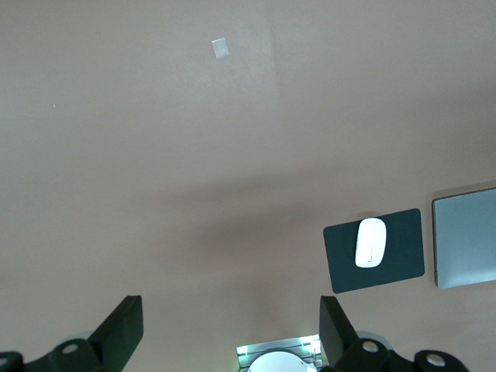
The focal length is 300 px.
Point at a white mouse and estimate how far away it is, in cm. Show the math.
Location: (372, 243)
Opposite edges: (357, 241), (385, 244)
Apparent size = sqrt((385 - 357)^2 + (244 - 241)^2) = 28 px
Real size: about 5.9 cm
Distance from the camera = focal length * real size / apparent size = 300 * 5.9 / 28 = 63.2 cm
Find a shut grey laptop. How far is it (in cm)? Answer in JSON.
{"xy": [465, 235], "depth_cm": 63.0}
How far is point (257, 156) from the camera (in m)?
0.588
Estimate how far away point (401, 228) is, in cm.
62.9
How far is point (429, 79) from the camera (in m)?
0.555
